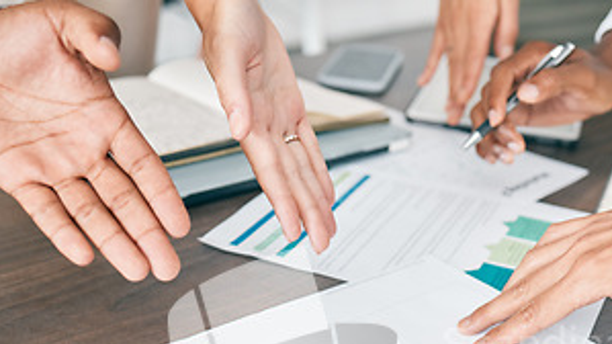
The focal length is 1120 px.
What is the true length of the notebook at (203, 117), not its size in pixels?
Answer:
about 197 mm
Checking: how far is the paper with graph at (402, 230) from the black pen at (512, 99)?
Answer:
about 159 mm
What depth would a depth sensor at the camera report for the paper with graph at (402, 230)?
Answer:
about 767 mm
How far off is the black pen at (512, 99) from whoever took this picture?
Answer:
about 848 mm
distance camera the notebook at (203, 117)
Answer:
about 829 mm
